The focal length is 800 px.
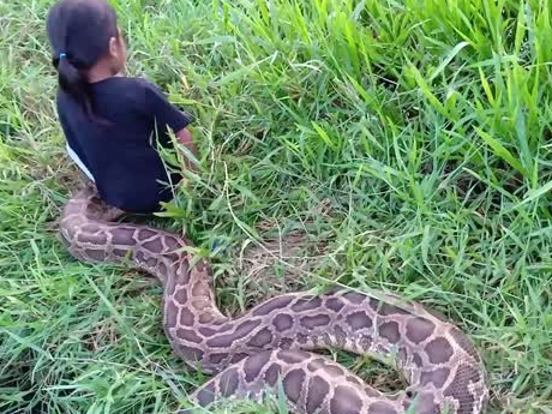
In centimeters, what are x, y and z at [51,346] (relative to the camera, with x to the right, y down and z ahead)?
(-93, 58, 332)

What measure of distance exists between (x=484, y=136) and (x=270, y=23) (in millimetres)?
1355

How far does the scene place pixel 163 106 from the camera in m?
3.44

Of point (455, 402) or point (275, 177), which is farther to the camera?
point (275, 177)

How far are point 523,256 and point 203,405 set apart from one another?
1289mm

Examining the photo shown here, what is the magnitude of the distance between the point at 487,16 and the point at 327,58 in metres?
0.72

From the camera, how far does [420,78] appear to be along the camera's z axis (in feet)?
10.3

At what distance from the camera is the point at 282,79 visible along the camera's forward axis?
3623 millimetres

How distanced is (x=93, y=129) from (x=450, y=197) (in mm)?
1534

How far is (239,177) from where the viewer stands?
3536mm

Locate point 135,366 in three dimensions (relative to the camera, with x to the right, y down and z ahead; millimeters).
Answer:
(-564, 639, 3208)

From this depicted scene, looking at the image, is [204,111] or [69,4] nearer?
[69,4]

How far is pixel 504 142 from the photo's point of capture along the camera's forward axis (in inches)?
120

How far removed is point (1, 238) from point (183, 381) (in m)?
1.23

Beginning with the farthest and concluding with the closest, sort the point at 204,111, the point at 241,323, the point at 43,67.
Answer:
1. the point at 43,67
2. the point at 204,111
3. the point at 241,323

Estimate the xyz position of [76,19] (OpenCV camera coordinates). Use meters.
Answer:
(-0.79, -0.74, 3.18)

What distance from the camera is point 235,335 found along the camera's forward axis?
3.18 metres

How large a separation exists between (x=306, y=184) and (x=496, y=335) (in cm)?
110

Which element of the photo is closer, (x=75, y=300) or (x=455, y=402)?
(x=455, y=402)

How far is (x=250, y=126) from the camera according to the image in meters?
3.74

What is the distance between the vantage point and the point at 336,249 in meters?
3.23

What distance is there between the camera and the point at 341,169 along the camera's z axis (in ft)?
11.2

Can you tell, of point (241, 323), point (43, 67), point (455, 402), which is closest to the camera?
point (455, 402)
